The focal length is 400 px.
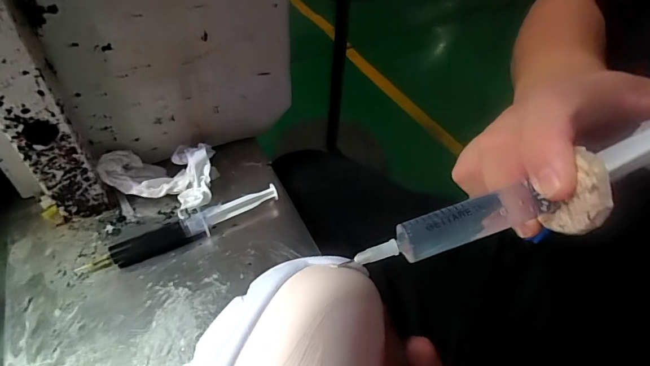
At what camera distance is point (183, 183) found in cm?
36.8

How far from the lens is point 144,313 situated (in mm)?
302

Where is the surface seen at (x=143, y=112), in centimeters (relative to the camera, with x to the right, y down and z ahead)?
(-16.5, -6.4, 36.1)

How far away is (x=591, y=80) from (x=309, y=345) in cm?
19.3

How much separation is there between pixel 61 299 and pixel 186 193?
0.407ft

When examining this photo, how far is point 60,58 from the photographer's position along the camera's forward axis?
11.79 inches

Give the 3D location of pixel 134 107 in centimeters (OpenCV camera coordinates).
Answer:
(-16.9, -6.7, 35.3)

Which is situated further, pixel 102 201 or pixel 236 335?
pixel 102 201

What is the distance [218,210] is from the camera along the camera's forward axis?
1.155 ft

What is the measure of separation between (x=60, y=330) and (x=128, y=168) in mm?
145

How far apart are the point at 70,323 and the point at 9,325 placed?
0.04 m

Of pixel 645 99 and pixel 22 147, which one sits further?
pixel 22 147

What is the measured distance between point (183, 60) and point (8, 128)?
5.39 inches

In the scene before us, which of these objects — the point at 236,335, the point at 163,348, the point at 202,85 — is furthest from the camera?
the point at 202,85

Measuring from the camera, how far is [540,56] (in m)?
0.29

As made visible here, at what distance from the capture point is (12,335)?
11.24 inches

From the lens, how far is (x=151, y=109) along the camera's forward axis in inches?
14.28

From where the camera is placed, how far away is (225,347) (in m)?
0.15

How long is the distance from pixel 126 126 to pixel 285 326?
0.965ft

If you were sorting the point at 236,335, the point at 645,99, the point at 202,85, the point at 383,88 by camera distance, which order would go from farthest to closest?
the point at 383,88 → the point at 202,85 → the point at 645,99 → the point at 236,335

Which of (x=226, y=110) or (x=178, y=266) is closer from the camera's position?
(x=178, y=266)

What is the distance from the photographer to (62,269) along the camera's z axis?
322 mm

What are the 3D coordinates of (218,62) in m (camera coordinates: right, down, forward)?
(-0.096, -0.109, 0.362)
